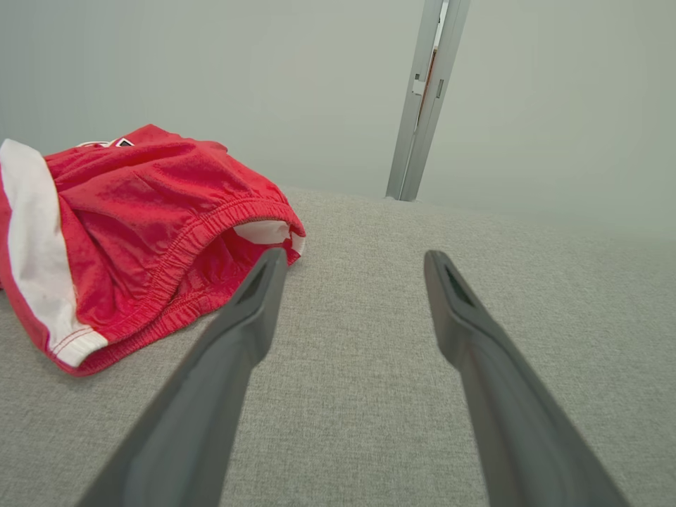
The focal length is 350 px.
**Pixel (34, 100) is how far from the camera? Spell it out.**
six hundred ninety-eight millimetres

**Pixel (395, 24) is how far from the camera? Spell it out.**
six hundred six millimetres

**Pixel (666, 421) is how far from the camera? Spell it out.**
two hundred nineteen millimetres

**Pixel (325, 215) is how far from the camera? Spell it out.**
three hundred ninety-three millimetres

